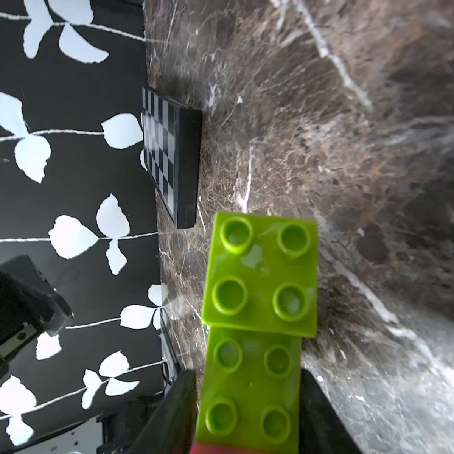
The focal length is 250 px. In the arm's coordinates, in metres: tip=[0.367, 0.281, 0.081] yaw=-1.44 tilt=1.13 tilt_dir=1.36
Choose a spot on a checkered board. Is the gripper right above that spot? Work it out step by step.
Checkered board: pixel (173, 123)
Spot straight below the gripper: (365, 335)
Offset right in the picture ≈ -0.244 m
Offset up in the picture ≈ 0.139 m
Picture right, in the arm's axes = (cos(yaw), sin(yaw)) = (cos(-1.44), sin(-1.44)) = (0.130, -0.991)
Picture up, in the arm's axes = (-sin(yaw), cos(yaw)) = (0.991, 0.130)
Move = offset right · picture right + offset up · picture up = -0.244 · (0.130, -0.991) + 0.139 · (0.991, 0.130) = (0.106, 0.260) m
New position = tip + move = (0.367, 0.281) + (0.106, 0.260) = (0.473, 0.541) m
Distance to move = √(0.106² + 0.260²) = 0.281 m
Lined up (within 0.02 m)? 0.281 ≥ 0.02, so no
